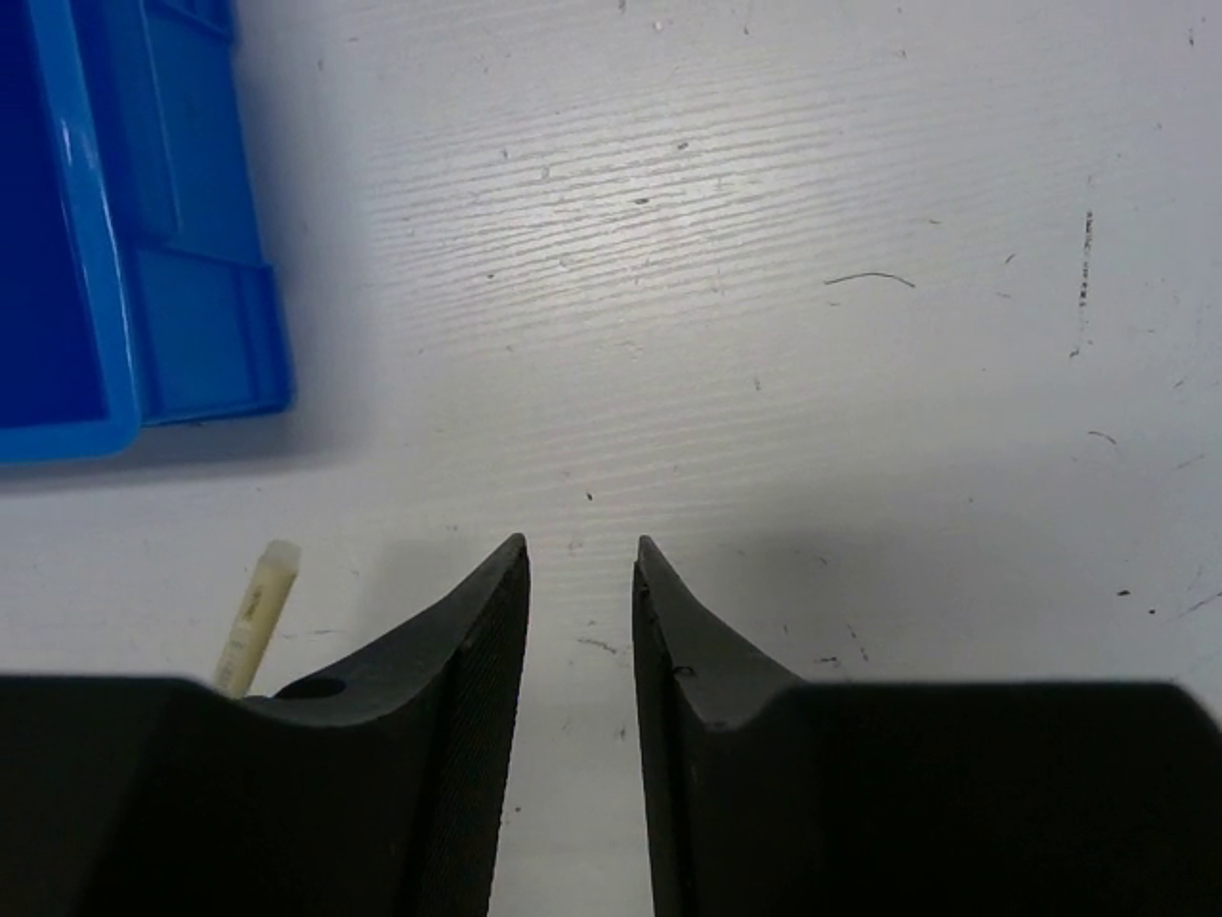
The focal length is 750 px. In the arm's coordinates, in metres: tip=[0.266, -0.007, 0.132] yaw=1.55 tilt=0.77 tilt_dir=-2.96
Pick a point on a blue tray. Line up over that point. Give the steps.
Blue tray: pixel (142, 319)
Where the gripper would land: (659, 469)
Gap right in the picture ≈ -0.134 m
Gap up in the picture ≈ 0.048 m
Picture right, in the arm's axes = (cos(yaw), sin(yaw)) = (cos(1.55), sin(1.55)) = (0.021, 1.000)
Picture up, in the arm's axes = (-sin(yaw), cos(yaw)) = (-1.000, 0.021)
Move = gap right × picture right + gap up × picture up = -0.134 × (0.021, 1.000) + 0.048 × (-1.000, 0.021) = (-0.051, -0.133) m
Goal = tip + move = (0.266, -0.007) + (-0.051, -0.133) = (0.215, -0.140) m
Length of the move = √((-0.051)² + (-0.133)²) = 0.142 m
Already lined up (within 0.02 m)? 0.142 ≥ 0.02, so no
